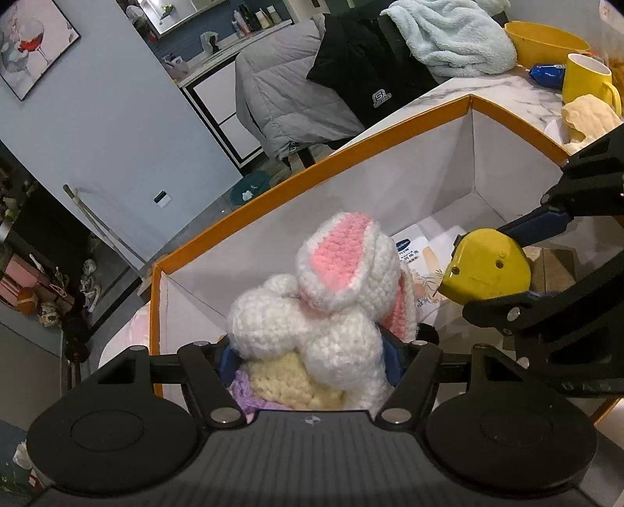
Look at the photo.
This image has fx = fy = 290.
Camera-to-crocheted bunny @ [335, 304] range? [m]
0.106 m

What's the as-the-crow-flies distance from the spot at [396, 493] to the crocheted bunny @ [335, 304]? [m]
0.073 m

Using depth, how far is the spot at [234, 179] from the spot at [433, 95]? [m]
1.532 m

